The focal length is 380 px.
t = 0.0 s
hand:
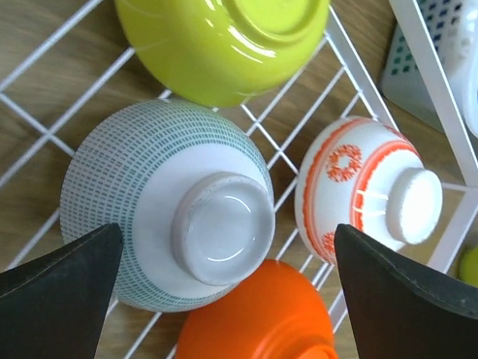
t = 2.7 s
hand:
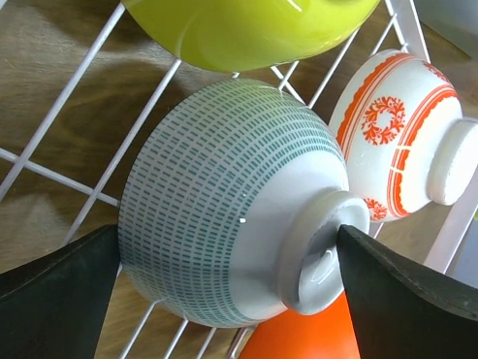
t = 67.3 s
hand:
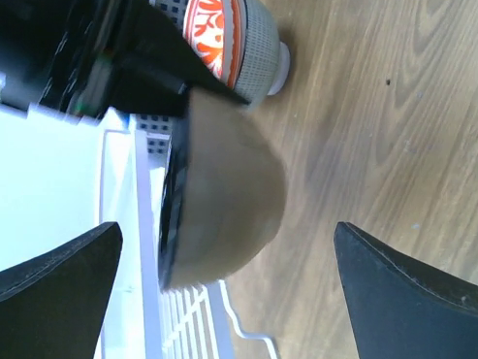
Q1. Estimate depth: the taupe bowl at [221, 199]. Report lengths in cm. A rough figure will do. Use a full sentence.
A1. The range from the camera to the taupe bowl at [221, 199] is 17 centimetres.

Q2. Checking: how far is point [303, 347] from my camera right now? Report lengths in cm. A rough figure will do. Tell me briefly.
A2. From the lens, point [303, 347] is about 28 centimetres away.

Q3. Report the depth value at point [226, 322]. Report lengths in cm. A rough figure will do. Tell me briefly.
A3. Point [226, 322] sits 30 centimetres from the camera.

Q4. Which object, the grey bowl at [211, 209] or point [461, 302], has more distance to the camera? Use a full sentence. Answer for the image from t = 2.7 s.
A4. Of the pair the grey bowl at [211, 209] and point [461, 302], the one farther out is the grey bowl at [211, 209].

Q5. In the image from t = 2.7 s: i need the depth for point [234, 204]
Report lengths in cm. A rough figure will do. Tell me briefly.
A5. The range from the camera to point [234, 204] is 12 centimetres.

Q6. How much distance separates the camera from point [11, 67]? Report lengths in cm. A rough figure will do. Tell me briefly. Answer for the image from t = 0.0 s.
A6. Point [11, 67] is at a depth of 20 centimetres.

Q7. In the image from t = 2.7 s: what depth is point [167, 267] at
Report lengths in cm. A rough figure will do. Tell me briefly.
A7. The camera is separated from point [167, 267] by 13 centimetres.

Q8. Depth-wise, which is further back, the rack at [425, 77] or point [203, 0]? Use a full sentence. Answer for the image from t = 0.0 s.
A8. Given the rack at [425, 77] and point [203, 0], the farther one from the lens is the rack at [425, 77].

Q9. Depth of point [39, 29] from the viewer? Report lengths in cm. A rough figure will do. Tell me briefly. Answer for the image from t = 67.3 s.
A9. Point [39, 29] sits 16 centimetres from the camera.

